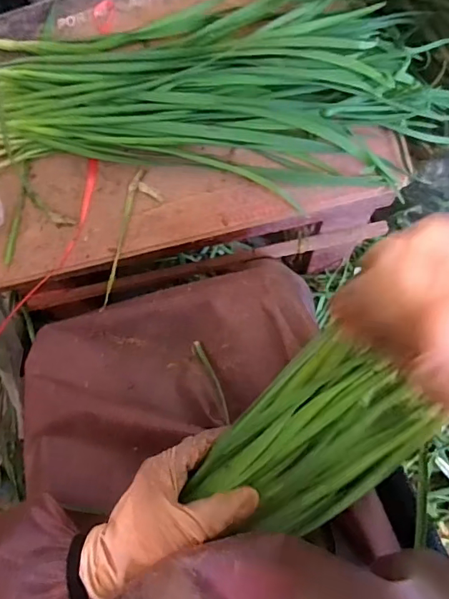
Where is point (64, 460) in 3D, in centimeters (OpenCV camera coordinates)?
(-15.8, 15.9, 42.8)

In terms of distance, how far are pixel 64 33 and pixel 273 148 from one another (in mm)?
275

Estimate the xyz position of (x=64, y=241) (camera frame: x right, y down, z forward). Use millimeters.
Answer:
(-174, -61, 487)

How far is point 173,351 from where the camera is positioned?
1.456 feet

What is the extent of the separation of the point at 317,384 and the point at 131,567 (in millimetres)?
155

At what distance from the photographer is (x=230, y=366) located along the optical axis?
0.405 m

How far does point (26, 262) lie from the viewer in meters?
0.485

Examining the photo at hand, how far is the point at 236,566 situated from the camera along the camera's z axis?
242 millimetres

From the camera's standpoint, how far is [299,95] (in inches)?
18.30

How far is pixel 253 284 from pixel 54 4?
0.415m

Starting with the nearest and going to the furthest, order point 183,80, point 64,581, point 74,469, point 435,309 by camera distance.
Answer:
point 435,309, point 64,581, point 74,469, point 183,80

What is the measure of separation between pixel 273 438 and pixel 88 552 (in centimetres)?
13.5

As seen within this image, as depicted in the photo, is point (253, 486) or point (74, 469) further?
point (74, 469)

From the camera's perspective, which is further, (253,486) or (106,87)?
(106,87)

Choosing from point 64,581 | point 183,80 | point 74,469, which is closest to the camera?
point 64,581

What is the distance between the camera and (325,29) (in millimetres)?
494

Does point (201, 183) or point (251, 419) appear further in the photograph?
point (201, 183)

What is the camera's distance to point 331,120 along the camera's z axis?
473 mm

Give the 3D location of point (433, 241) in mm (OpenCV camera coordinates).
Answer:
(93, -25, 223)

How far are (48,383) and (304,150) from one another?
13.44 inches

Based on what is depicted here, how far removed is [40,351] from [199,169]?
25.1 cm

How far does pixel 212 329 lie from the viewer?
1.362 ft

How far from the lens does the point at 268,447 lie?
0.954 feet
